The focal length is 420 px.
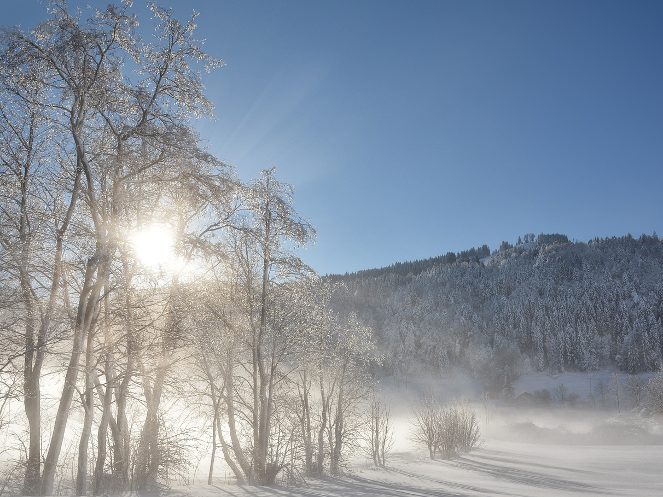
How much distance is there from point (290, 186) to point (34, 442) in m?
9.96

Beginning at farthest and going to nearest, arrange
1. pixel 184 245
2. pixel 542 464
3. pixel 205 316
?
pixel 542 464
pixel 205 316
pixel 184 245

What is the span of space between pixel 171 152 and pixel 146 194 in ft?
4.53

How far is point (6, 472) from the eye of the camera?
8.50 m

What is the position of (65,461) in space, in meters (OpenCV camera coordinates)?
(-6.73, 5.39, 10.09)

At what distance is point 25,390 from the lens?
7677 mm

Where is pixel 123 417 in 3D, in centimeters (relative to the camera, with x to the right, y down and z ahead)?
(-530, 429, 1022)

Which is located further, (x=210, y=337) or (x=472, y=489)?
(x=472, y=489)

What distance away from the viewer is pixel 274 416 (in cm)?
1623

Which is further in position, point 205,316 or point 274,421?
point 274,421

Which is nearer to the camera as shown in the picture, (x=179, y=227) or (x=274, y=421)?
(x=179, y=227)

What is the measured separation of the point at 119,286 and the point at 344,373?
18974 mm

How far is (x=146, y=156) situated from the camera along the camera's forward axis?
8322mm

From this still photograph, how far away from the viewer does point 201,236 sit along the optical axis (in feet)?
34.0

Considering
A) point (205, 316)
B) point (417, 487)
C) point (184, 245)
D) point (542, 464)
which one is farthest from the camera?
point (542, 464)

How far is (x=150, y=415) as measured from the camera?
10.7 meters

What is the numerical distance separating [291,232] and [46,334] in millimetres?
7732

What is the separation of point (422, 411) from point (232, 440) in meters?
29.7

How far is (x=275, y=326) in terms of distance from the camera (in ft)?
48.3

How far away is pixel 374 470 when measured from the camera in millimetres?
25955

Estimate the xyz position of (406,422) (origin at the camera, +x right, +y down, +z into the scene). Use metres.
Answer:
(12.29, 29.33, 70.88)

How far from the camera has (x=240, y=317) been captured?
45.5 ft

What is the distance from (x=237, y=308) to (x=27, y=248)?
23.4 feet
